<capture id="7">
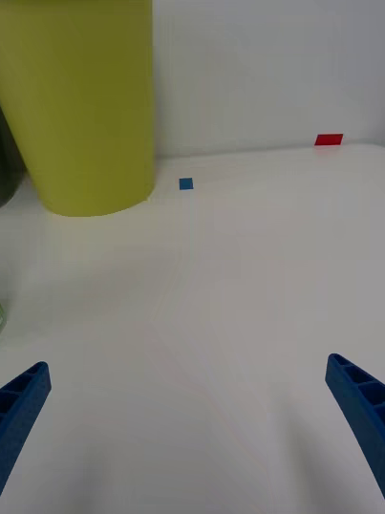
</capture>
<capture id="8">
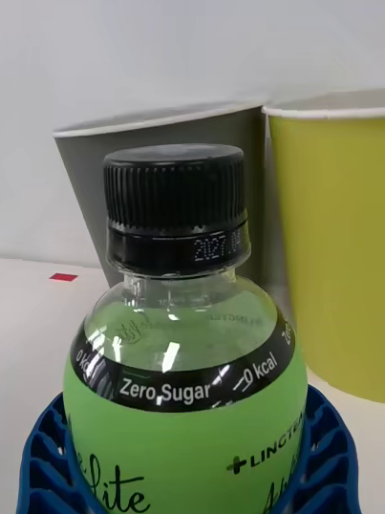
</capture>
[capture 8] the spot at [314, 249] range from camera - 27.7 centimetres
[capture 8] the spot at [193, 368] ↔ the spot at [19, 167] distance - 57.5 centimetres
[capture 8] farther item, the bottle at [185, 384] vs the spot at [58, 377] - The spot at [58, 377]
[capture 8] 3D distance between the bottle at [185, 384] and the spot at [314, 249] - 21.6 centimetres
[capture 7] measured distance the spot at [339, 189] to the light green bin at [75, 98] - 33.7 centimetres
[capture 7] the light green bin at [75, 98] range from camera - 37.2 centimetres
